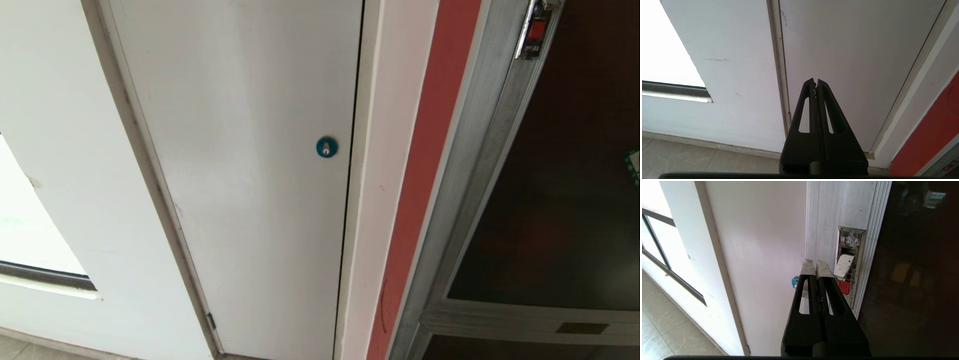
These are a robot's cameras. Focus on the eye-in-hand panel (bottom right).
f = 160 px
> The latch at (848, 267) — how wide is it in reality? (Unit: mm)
14 mm
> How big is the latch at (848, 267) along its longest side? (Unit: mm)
28 mm
